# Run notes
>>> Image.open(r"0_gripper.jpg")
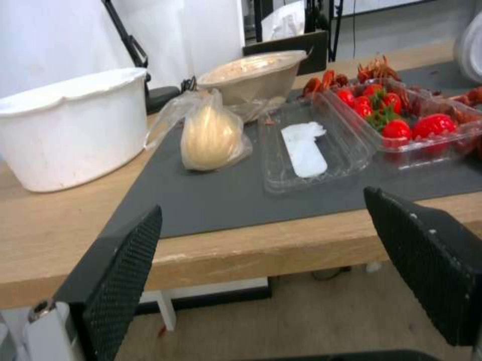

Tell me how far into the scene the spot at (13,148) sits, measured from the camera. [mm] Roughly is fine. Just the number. 308
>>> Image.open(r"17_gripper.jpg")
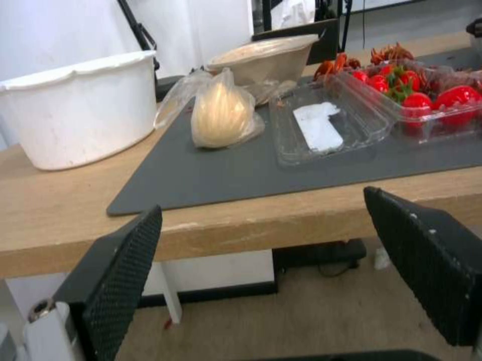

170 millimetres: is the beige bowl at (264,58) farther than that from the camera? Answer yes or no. Yes
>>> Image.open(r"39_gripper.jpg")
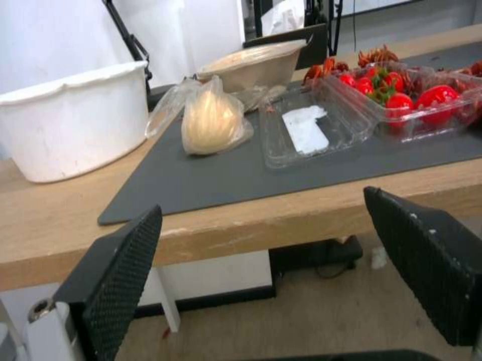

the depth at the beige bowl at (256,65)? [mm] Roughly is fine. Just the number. 366
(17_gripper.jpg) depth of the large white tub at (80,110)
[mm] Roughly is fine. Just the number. 305
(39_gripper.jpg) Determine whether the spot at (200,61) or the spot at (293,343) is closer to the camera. spot at (200,61)
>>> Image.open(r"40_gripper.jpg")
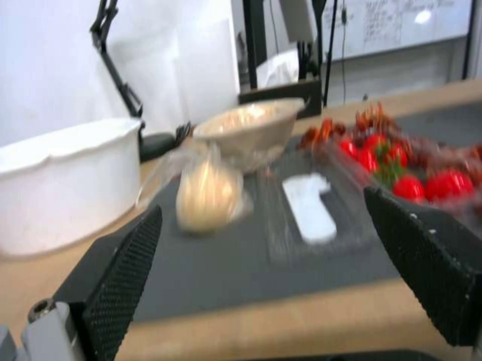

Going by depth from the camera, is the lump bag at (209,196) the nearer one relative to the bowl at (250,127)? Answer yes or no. Yes
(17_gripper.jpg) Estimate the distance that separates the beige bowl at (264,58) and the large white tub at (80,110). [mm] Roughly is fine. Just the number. 251
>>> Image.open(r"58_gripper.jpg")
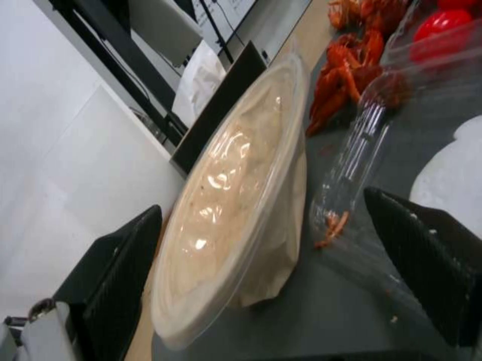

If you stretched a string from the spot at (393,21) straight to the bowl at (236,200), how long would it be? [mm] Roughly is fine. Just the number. 204
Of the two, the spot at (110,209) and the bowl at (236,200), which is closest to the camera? bowl at (236,200)
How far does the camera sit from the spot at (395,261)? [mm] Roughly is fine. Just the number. 97
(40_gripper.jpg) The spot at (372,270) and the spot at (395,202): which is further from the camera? spot at (372,270)
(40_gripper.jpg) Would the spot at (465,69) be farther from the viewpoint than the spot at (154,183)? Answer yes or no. Yes
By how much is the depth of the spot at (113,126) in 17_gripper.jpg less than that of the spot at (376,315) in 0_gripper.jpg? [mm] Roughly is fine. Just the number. 642
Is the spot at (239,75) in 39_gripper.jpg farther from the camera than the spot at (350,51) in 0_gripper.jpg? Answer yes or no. No
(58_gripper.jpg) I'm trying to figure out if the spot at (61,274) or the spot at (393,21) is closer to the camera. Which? spot at (393,21)
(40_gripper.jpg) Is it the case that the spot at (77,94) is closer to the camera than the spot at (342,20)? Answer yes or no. Yes
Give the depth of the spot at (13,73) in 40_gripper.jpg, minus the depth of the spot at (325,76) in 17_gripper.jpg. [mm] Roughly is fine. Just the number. 339
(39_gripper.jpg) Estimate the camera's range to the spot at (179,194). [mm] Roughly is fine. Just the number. 244
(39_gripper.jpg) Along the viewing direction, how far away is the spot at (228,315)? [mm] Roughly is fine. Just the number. 1077
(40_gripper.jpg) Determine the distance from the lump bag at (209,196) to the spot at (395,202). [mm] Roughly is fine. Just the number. 200
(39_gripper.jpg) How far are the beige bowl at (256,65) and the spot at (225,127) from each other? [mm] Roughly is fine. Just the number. 118
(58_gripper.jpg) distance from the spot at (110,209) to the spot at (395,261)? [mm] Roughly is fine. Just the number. 473
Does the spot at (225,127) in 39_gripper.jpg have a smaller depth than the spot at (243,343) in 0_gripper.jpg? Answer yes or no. Yes
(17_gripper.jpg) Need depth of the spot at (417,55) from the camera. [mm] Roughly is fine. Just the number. 518
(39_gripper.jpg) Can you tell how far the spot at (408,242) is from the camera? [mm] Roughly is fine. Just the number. 87
